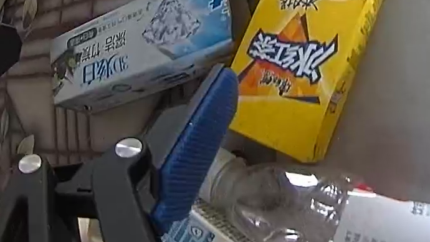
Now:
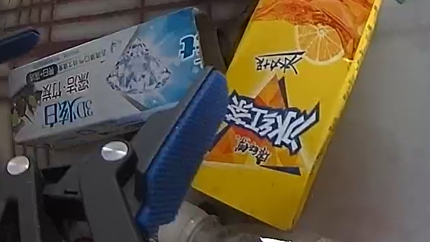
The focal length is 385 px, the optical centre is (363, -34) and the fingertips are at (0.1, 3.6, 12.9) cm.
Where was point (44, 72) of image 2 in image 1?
[84, 35]
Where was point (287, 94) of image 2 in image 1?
[308, 29]
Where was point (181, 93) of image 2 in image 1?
[209, 41]
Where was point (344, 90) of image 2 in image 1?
[361, 23]
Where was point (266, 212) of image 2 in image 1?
[288, 143]
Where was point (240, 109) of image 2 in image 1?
[265, 45]
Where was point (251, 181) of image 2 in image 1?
[274, 113]
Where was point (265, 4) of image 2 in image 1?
out of view
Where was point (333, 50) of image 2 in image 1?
out of view
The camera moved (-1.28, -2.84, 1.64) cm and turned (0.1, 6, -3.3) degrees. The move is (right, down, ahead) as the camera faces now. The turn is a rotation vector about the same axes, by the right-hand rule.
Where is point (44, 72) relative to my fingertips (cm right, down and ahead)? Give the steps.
Same point in image 1: (84, 35)
Lens distortion: too large to triangulate
Depth ≈ 15.8 cm
Right of the camera ≈ -18.4 cm
Down from the camera ≈ 6.1 cm
From the fingertips = (right, down, depth) - fingertips = (-18.4, 6.1, 15.8) - (0.1, 3.6, 12.9) = (-18.5, 2.5, 2.9) cm
Is that point where the fingertips would close? no
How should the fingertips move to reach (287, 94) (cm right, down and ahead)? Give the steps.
Same point in image 1: (308, 29)
Lens distortion: too large to triangulate
Depth ≈ 16.3 cm
Right of the camera ≈ -3.4 cm
Down from the camera ≈ 5.8 cm
From the fingertips = (right, down, depth) - fingertips = (-3.4, 5.8, 16.3) - (0.1, 3.6, 12.9) = (-3.5, 2.2, 3.4) cm
Is that point where the fingertips would close? no
